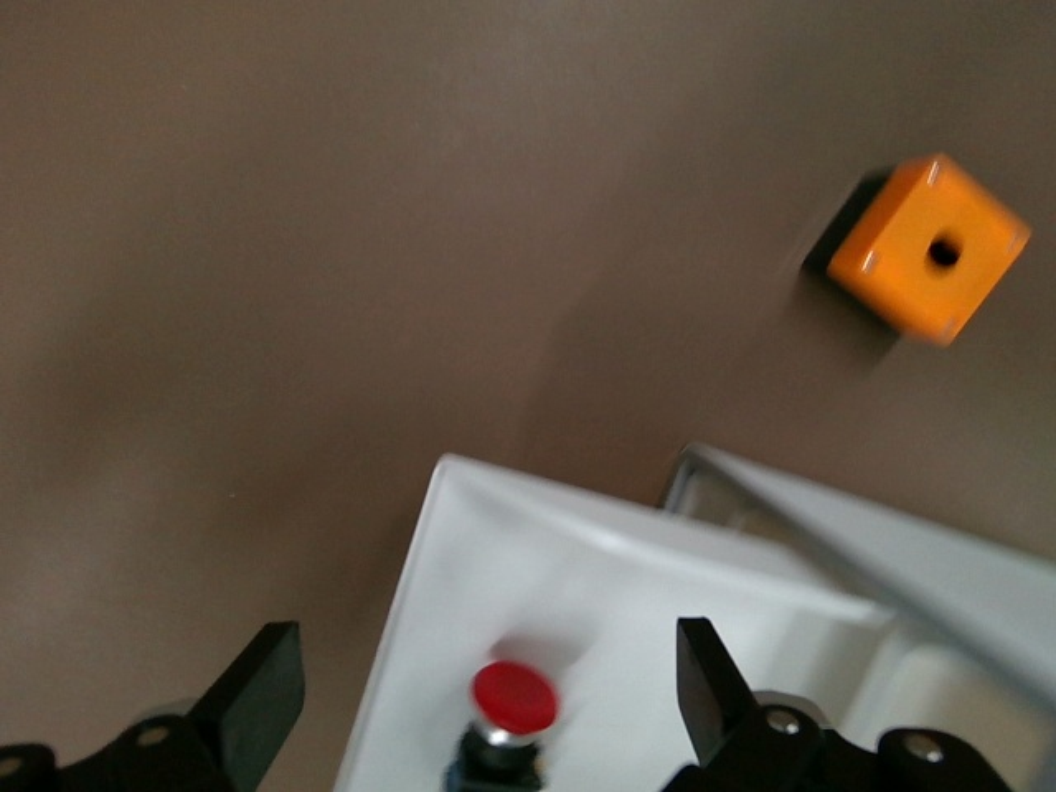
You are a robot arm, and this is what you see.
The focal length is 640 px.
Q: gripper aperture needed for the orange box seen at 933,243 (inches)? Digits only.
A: 3.3
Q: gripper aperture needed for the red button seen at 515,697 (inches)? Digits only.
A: 1.4
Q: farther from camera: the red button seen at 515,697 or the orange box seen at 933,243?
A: orange box
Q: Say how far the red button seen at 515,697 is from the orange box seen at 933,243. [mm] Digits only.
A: 339
